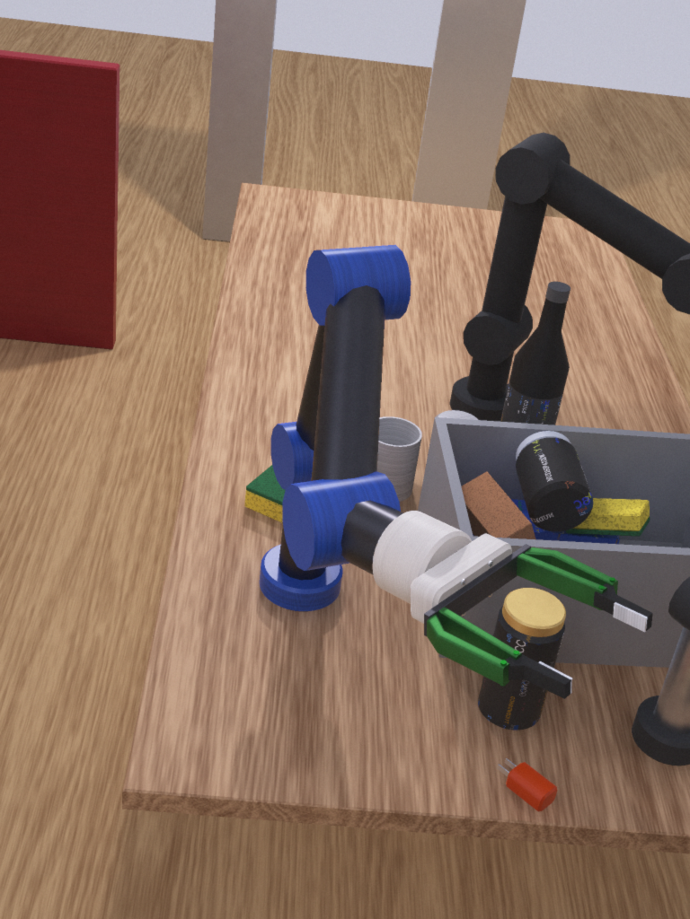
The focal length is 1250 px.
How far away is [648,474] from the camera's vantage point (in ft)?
5.375

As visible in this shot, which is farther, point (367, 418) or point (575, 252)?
point (575, 252)

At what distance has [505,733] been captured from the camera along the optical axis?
1.372 meters

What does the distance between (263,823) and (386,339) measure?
82.0 cm

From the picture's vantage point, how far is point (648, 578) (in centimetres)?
141.4

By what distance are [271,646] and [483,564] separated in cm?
49.9

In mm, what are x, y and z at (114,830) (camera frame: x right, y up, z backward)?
(-362, -584, -1964)

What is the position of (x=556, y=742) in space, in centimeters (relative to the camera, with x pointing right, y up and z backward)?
(23.2, -31.1, -136.9)

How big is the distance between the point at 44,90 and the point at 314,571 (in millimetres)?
1787

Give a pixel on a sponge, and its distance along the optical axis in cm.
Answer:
(615, 518), 150.7 cm

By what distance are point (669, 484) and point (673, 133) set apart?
4.020 m

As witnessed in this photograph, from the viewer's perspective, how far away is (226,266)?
2.272 m

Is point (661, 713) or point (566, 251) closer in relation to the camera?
point (661, 713)

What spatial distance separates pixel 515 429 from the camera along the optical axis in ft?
5.204

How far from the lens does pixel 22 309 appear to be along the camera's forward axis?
3.152 metres

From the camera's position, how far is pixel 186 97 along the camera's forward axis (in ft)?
16.239

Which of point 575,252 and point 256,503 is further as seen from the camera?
point 575,252

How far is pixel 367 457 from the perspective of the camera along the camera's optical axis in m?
1.117
